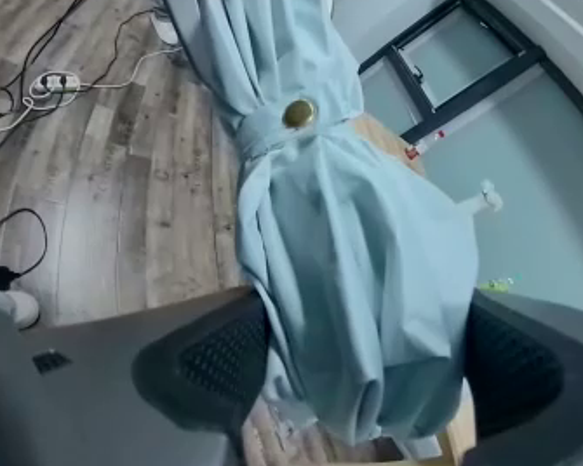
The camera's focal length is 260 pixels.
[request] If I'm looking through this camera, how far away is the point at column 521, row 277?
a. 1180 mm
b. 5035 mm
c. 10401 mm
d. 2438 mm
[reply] a. 1180 mm
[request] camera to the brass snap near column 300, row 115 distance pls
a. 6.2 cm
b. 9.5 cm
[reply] b. 9.5 cm
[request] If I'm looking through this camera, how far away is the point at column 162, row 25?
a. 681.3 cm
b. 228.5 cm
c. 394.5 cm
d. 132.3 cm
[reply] d. 132.3 cm
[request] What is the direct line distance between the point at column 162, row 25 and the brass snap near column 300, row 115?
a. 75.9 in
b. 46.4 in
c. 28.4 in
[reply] a. 75.9 in
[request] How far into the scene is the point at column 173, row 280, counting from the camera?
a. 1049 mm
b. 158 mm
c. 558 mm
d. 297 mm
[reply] a. 1049 mm
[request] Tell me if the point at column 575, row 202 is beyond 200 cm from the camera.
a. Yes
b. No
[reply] b. No
